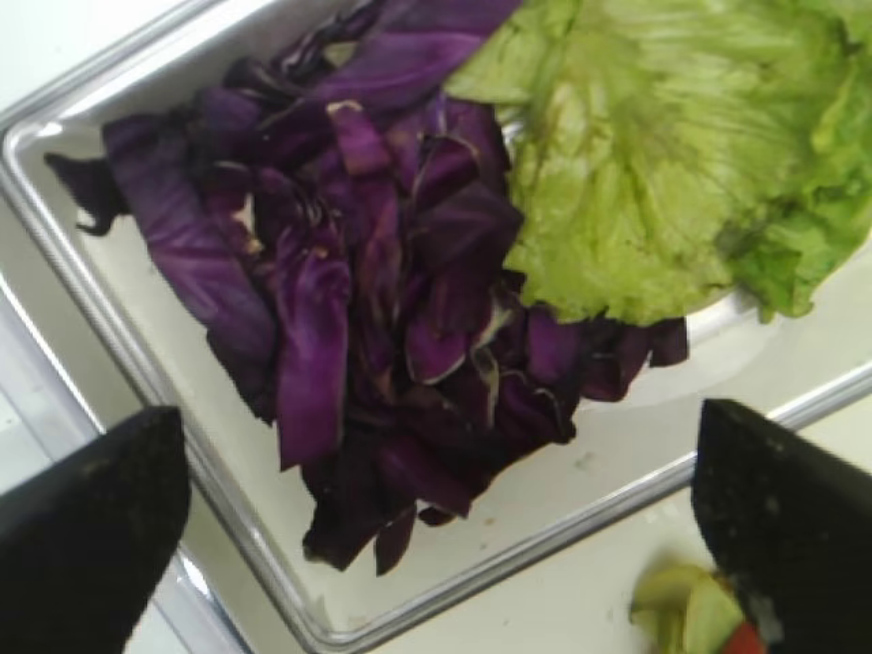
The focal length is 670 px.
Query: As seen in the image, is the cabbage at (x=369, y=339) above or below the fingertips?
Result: above
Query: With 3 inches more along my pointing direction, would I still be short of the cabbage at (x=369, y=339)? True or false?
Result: false
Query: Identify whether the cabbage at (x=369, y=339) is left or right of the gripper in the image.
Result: left
